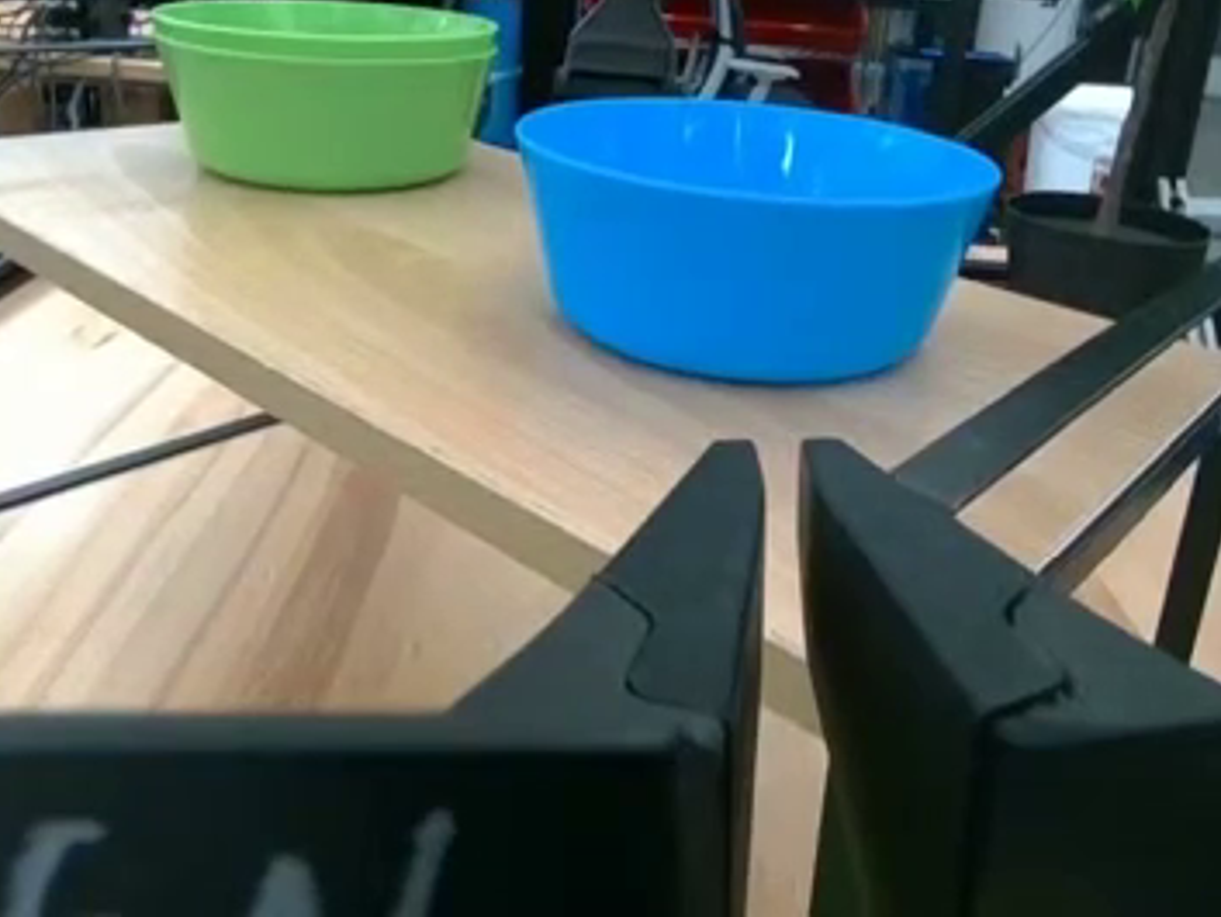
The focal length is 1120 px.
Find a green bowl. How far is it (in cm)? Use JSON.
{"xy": [302, 122], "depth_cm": 36.4}
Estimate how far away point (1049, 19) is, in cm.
352.2
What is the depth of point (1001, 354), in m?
0.286
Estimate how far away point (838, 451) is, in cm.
10.2
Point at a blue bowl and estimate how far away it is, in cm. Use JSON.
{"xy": [755, 230], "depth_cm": 22.9}
